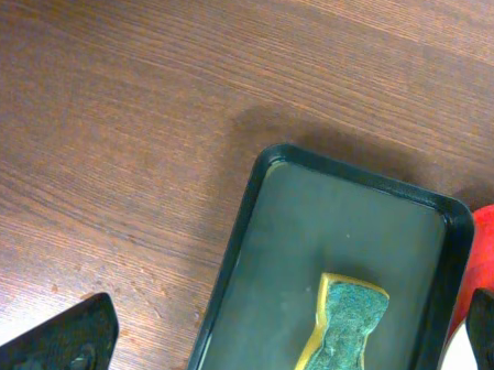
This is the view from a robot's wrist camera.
Where does the sponge at (353, 301) sit laterally compared with the fingertips?
A) left: 4.9 centimetres B) right: 4.9 centimetres
B) right: 4.9 centimetres
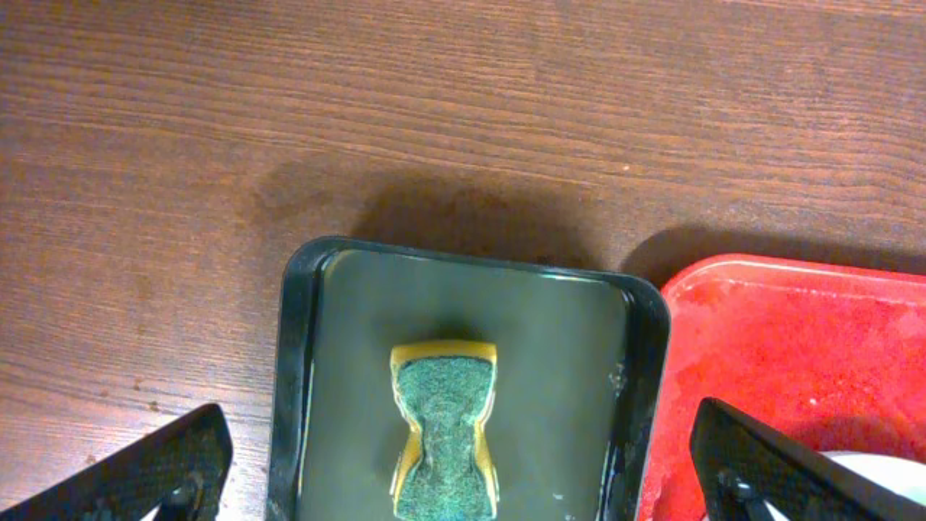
Where does the sponge at (444, 484) sit laterally compared with the fingertips?
Left: 1.0 centimetres
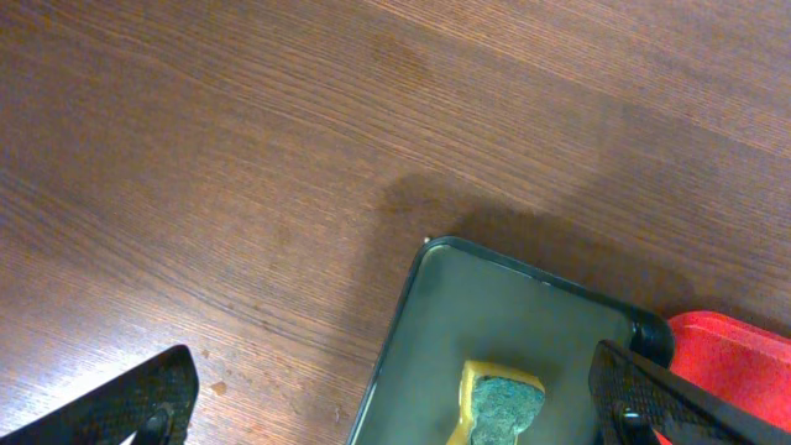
Where does the sponge at (501, 393) sit laterally compared with the fingertips?
A) right: 7.4 centimetres B) left: 7.4 centimetres
A) right: 7.4 centimetres
